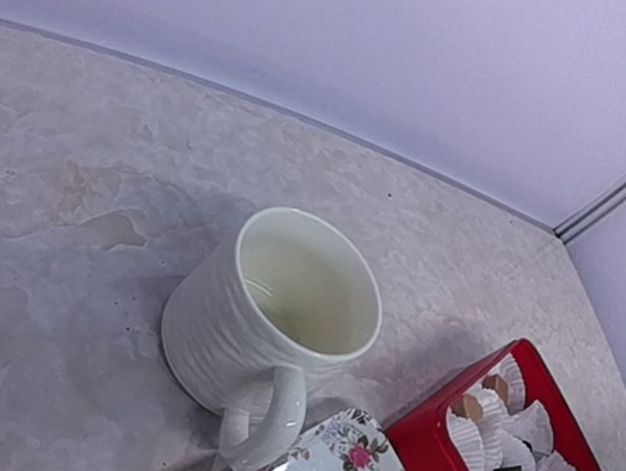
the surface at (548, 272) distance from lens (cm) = 70.0
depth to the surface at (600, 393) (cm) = 59.4
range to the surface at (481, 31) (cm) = 49.6
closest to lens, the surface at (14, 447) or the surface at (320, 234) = surface at (14, 447)
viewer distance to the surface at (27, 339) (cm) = 22.0
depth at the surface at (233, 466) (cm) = 22.0
